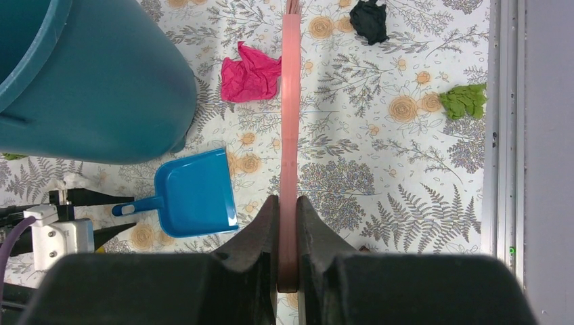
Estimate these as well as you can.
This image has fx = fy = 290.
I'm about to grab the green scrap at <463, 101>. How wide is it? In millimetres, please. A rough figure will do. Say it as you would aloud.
Fifty-nine millimetres.
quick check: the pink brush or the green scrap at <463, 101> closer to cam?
The pink brush.
